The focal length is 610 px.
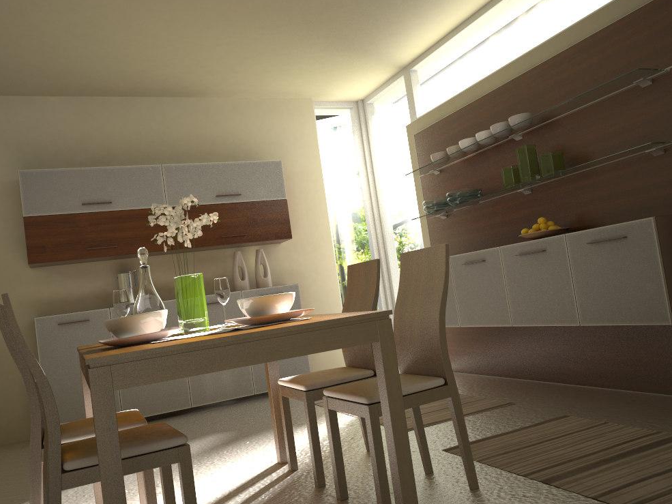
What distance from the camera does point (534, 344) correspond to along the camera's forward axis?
4550 millimetres

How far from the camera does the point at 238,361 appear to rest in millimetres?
1885

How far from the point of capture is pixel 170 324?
5.35 metres

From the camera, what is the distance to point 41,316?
17.2 ft

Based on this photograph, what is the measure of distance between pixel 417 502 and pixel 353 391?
1.66ft

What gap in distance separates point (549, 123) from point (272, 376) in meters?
2.57

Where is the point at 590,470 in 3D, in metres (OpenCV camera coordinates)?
(1.05, 0.90, 2.49)

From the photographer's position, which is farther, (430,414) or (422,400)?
(430,414)

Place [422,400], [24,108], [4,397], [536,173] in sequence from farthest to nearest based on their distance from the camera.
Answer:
[24,108] > [4,397] > [536,173] > [422,400]

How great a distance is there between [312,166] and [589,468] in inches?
179

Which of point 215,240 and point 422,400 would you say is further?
point 215,240

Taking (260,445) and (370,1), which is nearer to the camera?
(260,445)

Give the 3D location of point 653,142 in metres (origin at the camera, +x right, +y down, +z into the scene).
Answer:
(1.83, -0.63, 3.50)

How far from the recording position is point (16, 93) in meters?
5.32

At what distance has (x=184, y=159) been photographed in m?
5.92

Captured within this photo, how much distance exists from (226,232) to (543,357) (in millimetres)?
2979

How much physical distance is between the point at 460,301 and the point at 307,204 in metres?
2.27

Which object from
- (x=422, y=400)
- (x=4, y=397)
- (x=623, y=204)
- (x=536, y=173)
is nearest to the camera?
(x=422, y=400)

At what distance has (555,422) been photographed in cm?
332

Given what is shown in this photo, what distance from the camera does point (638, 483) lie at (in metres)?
2.28

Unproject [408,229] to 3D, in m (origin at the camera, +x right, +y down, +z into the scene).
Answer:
(0.76, -0.23, 6.30)

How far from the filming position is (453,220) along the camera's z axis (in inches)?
209

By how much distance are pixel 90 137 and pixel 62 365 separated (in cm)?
208
